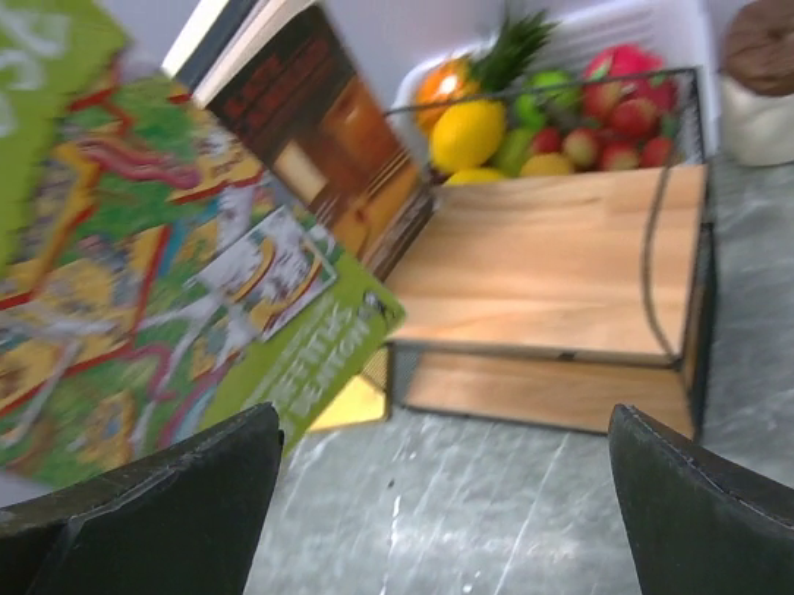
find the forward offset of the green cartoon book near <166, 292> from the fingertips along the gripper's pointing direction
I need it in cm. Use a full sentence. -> To be level with the green cartoon book near <166, 292>, the gripper must still advance 5.6 centimeters.
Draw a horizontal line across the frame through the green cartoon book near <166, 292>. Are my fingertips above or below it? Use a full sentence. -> In the frame, the fingertips are below the green cartoon book near <166, 292>.
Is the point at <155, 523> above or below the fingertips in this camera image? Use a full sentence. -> In the camera image, the point at <155, 523> is below the fingertips.
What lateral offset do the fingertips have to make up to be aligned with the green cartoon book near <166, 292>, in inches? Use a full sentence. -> The left/right displacement of the green cartoon book near <166, 292> relative to the tool tip is 3.7 inches left.
